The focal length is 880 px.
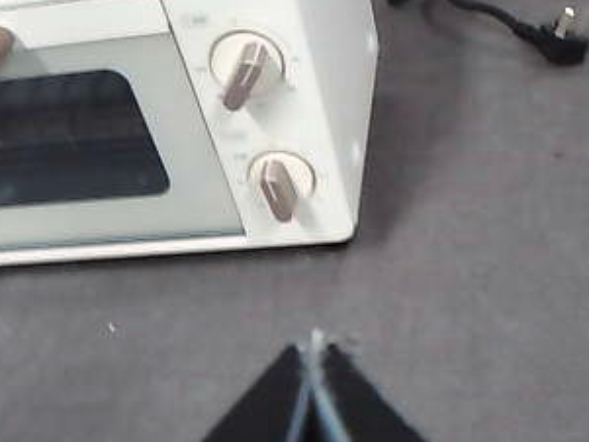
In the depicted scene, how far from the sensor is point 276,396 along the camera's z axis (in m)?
0.110

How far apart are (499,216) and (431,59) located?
18.6 cm

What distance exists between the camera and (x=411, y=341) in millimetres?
477

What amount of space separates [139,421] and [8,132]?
0.175m

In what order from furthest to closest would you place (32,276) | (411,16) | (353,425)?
(411,16)
(32,276)
(353,425)

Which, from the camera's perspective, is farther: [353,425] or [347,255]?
[347,255]

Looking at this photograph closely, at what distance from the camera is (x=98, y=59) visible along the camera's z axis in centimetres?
44.2

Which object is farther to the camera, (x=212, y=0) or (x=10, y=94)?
(x=10, y=94)

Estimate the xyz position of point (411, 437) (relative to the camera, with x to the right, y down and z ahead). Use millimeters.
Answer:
(13, 24, 98)

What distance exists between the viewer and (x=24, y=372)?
522mm

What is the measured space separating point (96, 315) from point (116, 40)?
0.187 meters

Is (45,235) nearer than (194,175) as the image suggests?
No

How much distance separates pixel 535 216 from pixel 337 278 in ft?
0.408

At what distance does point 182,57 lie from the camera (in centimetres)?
43.4

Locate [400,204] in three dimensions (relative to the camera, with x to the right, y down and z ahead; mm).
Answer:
(67, -11, 559)

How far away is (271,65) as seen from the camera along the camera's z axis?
428 millimetres

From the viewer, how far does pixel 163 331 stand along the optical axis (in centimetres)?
52.1

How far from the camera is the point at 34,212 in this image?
0.530 metres

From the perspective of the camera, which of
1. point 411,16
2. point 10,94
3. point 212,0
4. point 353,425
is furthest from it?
point 411,16

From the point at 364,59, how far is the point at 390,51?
118mm

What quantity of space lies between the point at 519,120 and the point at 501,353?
0.198m

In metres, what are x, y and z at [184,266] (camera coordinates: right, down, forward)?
(-0.069, 0.029, 0.560)

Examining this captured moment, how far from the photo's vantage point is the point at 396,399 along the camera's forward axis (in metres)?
0.452
